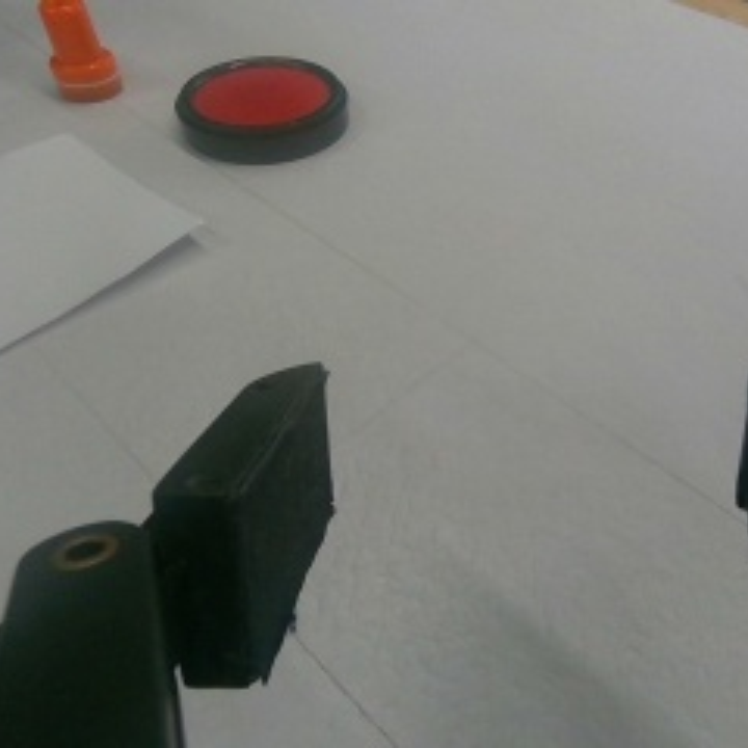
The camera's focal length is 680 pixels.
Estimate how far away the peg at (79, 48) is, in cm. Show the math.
Physical size ≈ 2.1 cm
Edges: (51, 55), (103, 44)
Size in pixels = √((103 − 51)² + (55 − 44)²) = 53 px
Distance from the camera = focal length × physical size ÷ size in pixels = 680 × 2.1 ÷ 53 = 26.9 cm
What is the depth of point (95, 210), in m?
0.24
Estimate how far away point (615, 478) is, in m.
0.17
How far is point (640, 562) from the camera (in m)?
0.16
